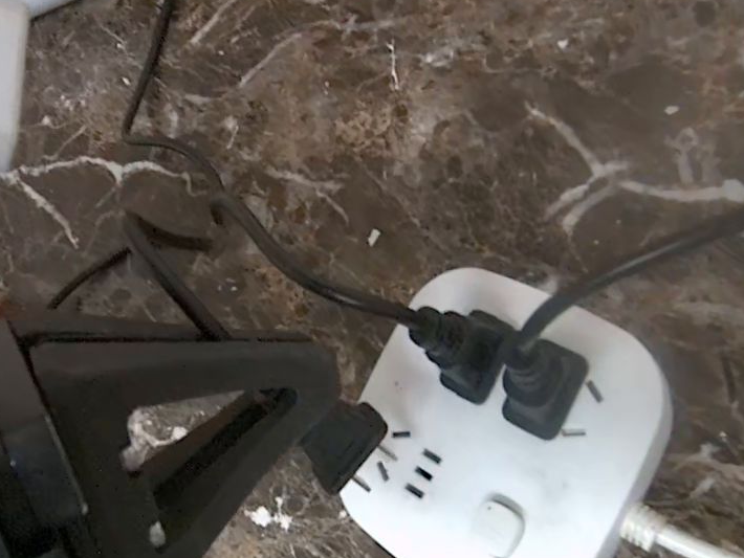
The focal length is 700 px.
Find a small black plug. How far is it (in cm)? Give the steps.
Position in the image: (340, 442)
Opposite edges: (314, 473), (374, 409)
Size in the image = sqrt((374 - 314)**2 + (473 - 409)**2) = 88 px
Physical size ~ 2.6 cm
Depth = focal length * physical size / size in the image = 700 * 2.6 / 88 = 20.7 cm
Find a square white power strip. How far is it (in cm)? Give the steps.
Position in the image: (494, 507)
Opposite edges: (369, 380), (627, 511)
Size in the image = sqrt((627 - 369)**2 + (511 - 380)**2) = 289 px
Physical size ~ 9.7 cm
Depth = focal length * physical size / size in the image = 700 * 9.7 / 289 = 23.5 cm
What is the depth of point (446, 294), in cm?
25.1
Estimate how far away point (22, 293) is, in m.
0.421
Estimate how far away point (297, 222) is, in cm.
33.2
